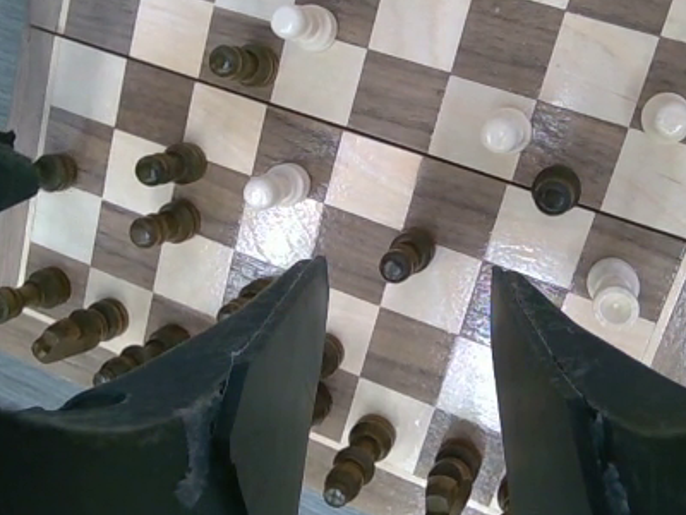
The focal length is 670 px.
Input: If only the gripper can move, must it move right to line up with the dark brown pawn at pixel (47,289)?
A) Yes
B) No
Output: B
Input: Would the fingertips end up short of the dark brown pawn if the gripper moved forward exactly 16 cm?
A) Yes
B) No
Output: B
